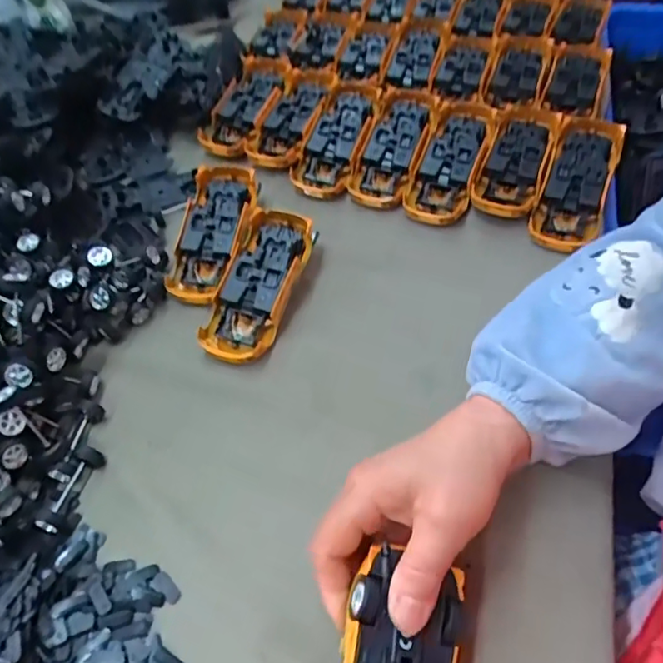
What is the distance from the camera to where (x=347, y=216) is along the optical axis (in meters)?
0.52

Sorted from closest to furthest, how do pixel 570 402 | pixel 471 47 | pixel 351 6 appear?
pixel 570 402 < pixel 471 47 < pixel 351 6

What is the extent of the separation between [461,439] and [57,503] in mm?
259

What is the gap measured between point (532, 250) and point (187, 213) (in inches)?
11.47

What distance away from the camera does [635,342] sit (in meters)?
0.32

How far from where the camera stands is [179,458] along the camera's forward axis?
0.38 meters

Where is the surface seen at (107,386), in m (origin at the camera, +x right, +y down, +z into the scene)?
(-0.165, 0.041, 0.424)

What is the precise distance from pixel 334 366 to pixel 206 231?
6.32 inches

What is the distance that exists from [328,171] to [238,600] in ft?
1.23

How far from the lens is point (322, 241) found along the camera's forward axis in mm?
492

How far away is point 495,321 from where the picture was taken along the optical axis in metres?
0.34

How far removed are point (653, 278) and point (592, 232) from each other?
0.15 meters

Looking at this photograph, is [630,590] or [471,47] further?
[471,47]

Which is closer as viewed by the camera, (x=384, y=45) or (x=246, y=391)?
(x=246, y=391)

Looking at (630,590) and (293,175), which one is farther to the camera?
(293,175)

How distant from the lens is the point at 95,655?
311 mm

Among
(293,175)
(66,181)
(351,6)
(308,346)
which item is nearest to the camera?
(308,346)

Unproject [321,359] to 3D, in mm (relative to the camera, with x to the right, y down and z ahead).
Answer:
(-8, 21, 430)

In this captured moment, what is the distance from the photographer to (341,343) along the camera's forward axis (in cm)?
43.9

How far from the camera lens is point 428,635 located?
27.4cm

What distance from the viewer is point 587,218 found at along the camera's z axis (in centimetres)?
47.4

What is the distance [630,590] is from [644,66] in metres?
0.52

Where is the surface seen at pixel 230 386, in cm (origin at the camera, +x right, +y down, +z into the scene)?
(-7.3, 4.0, 41.5)
